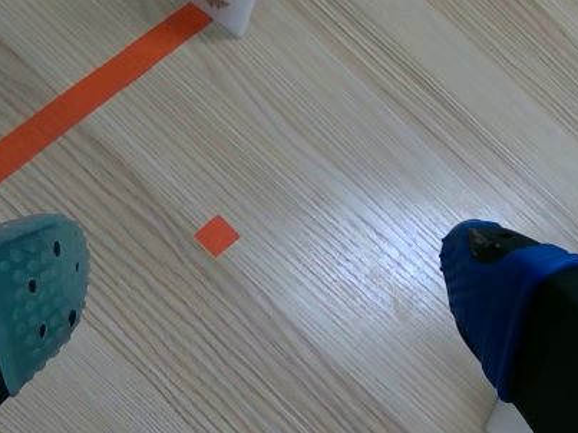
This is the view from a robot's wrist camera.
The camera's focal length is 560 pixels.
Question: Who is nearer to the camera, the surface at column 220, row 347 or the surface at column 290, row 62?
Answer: The surface at column 220, row 347.

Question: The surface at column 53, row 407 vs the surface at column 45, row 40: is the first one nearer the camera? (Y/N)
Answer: Y

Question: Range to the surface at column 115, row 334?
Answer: I'd estimate 31 centimeters.

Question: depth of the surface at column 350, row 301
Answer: It's roughly 35 centimeters from the lens.

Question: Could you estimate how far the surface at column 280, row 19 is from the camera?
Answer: Roughly 39 centimeters.

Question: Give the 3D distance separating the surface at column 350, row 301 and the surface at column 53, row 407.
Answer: About 17 centimeters, straight-line.

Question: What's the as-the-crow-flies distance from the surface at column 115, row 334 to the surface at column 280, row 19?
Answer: roughly 24 centimeters

